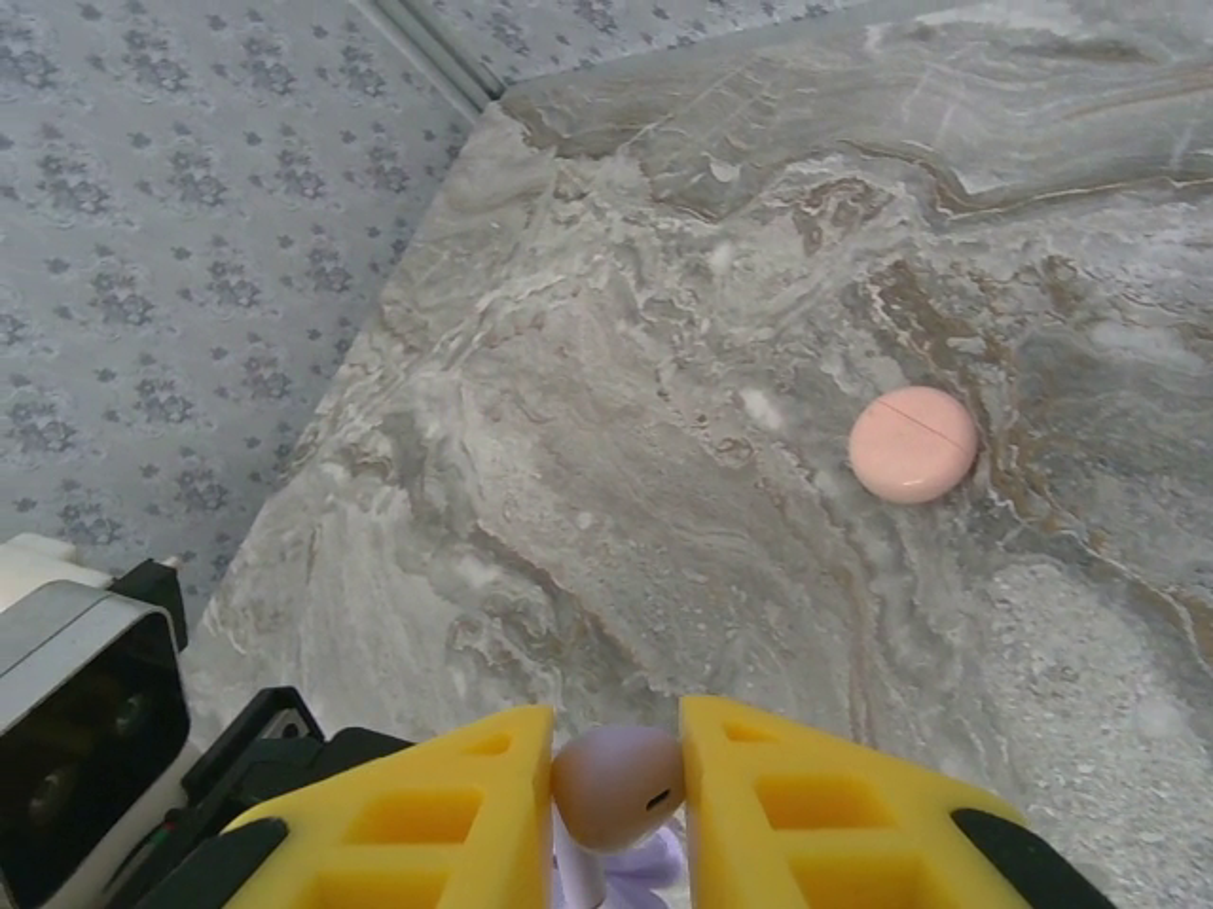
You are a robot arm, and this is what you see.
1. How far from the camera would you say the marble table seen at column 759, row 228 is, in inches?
I'd say 16.7 inches.
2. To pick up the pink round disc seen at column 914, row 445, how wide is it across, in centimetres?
Around 5.0 centimetres, I'd say.
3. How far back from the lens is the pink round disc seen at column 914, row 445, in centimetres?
About 29.2 centimetres from the camera.
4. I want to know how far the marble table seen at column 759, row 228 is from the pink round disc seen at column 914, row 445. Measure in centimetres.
The distance is about 18.6 centimetres.
